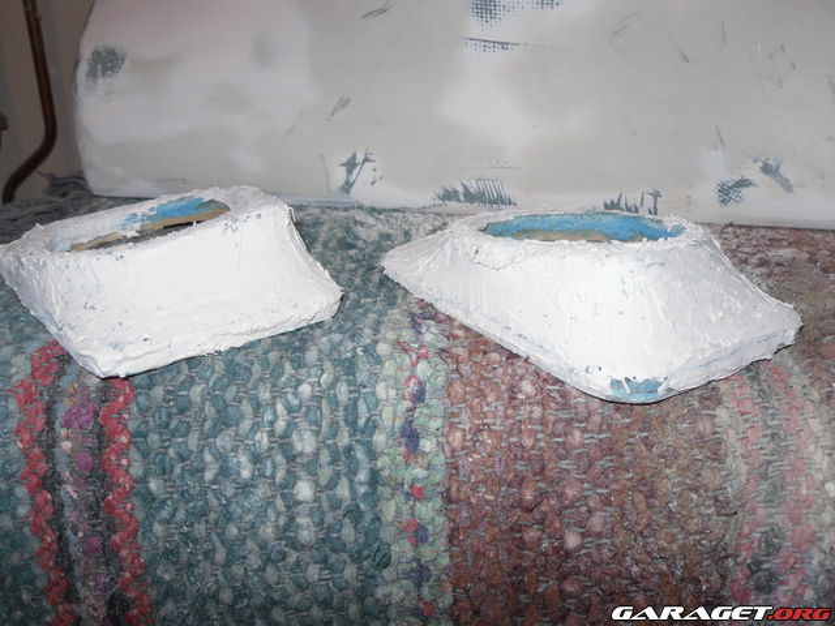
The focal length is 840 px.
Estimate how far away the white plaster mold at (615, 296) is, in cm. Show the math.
Opposite edges: (433, 306), (795, 308)
True span ~ 25.0 cm
Apparent span = sqrt((795 - 433)**2 + (308 - 306)**2) = 362 px
Distance from the camera = focal length * true span / apparent span = 840 * 25.0 / 362 = 58.0 cm
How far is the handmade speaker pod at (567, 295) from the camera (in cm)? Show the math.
Opposite edges: (433, 305), (794, 307)
True span ~ 25.0 cm
Apparent span = sqrt((794 - 433)**2 + (307 - 305)**2) = 361 px
Distance from the camera = focal length * true span / apparent span = 840 * 25.0 / 361 = 58.2 cm
